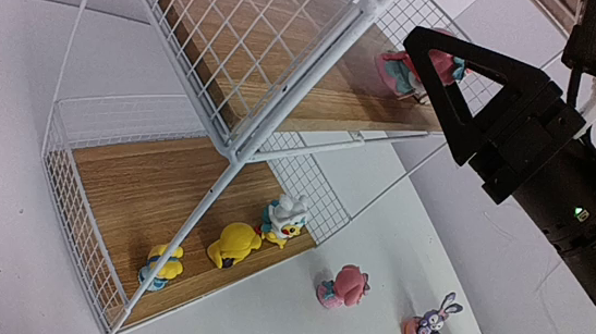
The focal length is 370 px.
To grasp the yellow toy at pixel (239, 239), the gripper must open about 3 cm.
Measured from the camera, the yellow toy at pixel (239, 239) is 35 cm away.
